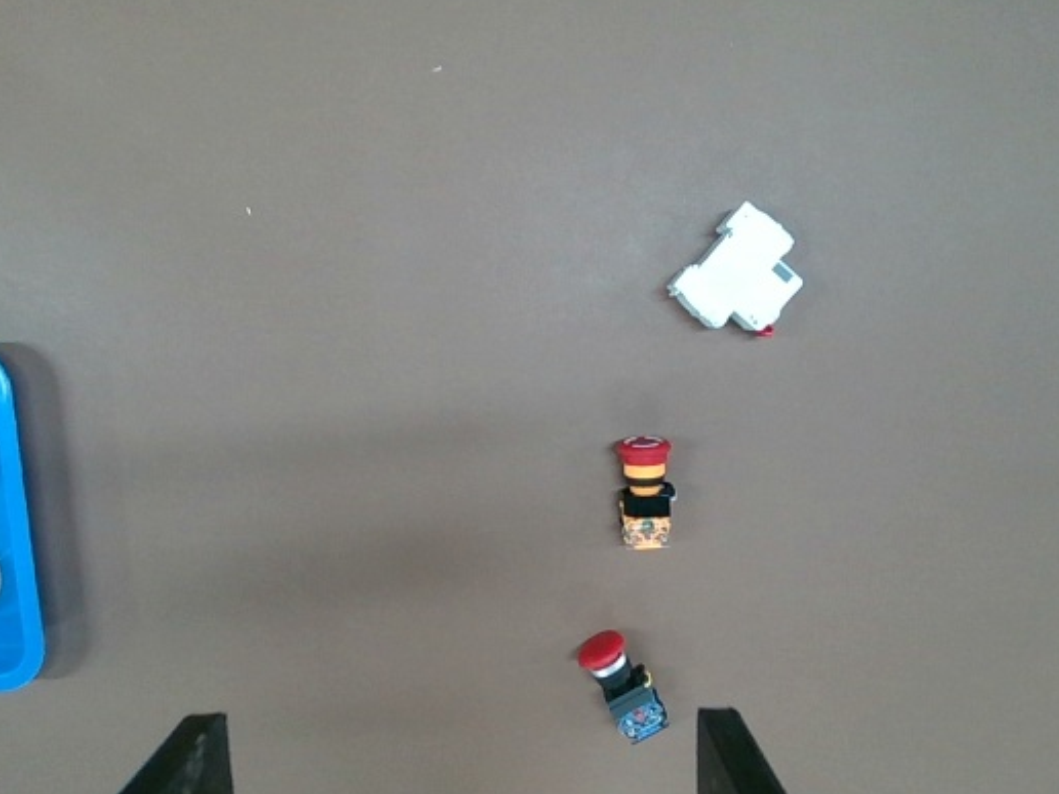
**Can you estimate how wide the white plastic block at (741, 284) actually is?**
7.9 cm

